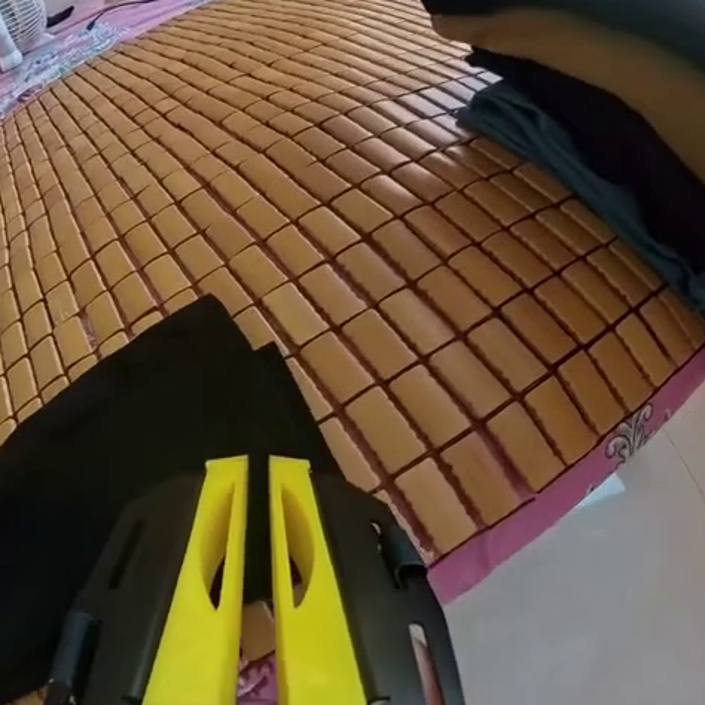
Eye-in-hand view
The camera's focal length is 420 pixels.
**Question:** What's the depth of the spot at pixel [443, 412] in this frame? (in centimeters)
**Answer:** 18.9

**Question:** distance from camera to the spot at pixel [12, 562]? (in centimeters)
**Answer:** 15.4

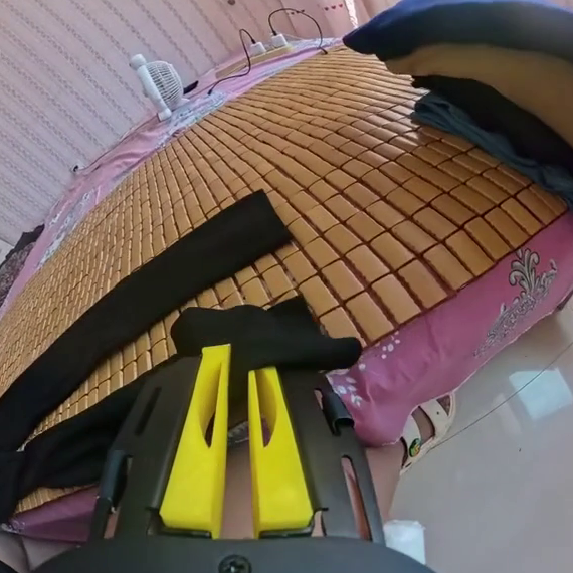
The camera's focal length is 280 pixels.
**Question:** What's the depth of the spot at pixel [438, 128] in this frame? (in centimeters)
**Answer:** 30.6

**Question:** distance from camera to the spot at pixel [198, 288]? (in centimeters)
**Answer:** 29.2

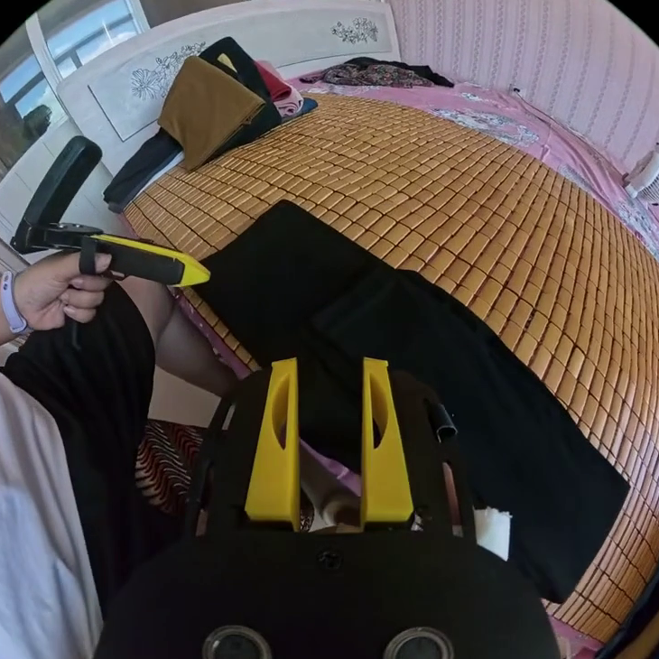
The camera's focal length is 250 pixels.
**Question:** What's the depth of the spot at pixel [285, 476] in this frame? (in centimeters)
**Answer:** 6.2

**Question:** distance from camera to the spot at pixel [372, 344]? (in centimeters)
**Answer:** 24.4

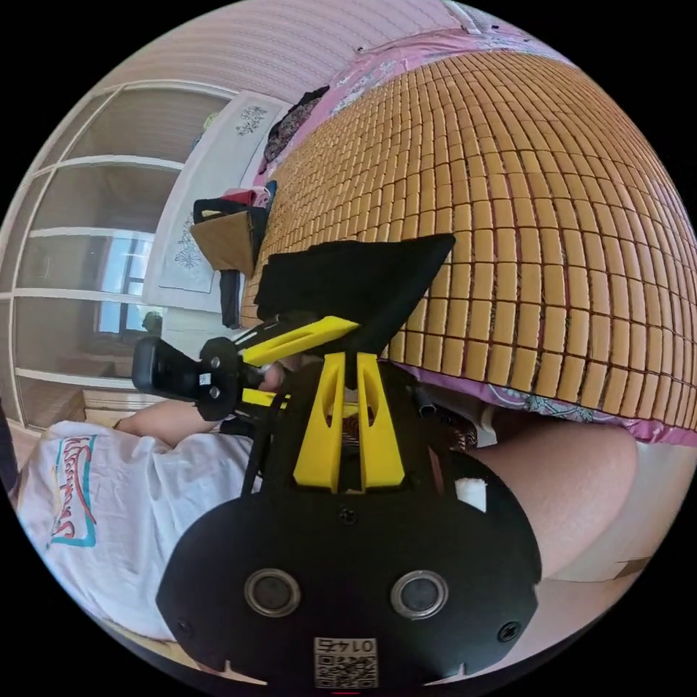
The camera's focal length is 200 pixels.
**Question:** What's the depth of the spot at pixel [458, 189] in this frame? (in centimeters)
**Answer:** 17.9

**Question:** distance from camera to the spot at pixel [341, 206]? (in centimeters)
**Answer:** 33.9

